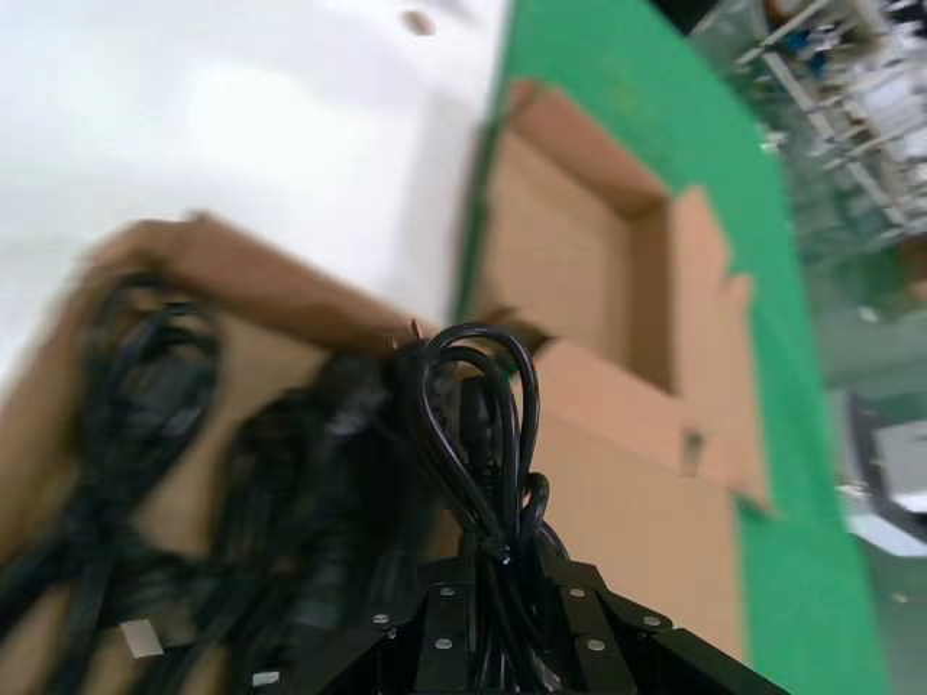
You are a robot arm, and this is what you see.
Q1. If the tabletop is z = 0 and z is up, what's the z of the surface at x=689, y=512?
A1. 5.4 centimeters

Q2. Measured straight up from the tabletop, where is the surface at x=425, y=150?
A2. 0.0 centimeters

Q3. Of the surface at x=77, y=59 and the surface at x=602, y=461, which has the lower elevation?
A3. the surface at x=77, y=59

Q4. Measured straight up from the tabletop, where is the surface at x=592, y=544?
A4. 5.0 centimeters

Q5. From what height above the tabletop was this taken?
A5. 30.0 centimeters

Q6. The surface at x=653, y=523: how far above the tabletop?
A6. 5.2 centimeters

